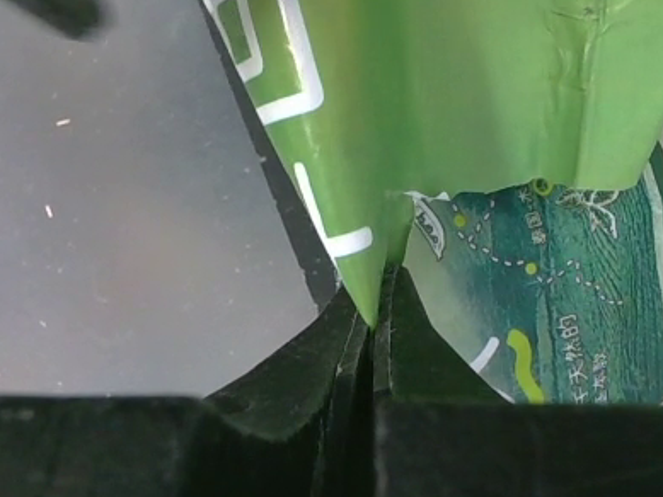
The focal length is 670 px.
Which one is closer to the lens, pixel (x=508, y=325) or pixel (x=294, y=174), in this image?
Closer: pixel (x=294, y=174)
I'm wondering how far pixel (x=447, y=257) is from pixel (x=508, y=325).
I'd say 24 mm.
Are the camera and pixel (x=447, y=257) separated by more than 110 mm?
yes
